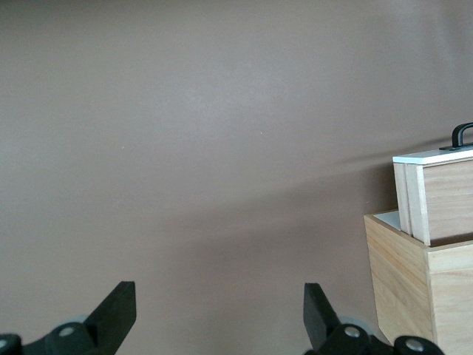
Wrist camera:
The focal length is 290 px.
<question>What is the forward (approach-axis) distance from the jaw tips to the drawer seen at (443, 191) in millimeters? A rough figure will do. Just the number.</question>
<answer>268</answer>
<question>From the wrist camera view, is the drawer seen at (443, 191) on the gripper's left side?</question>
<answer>Nope</answer>
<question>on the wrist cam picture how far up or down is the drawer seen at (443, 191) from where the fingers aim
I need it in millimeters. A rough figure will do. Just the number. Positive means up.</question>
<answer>+22</answer>
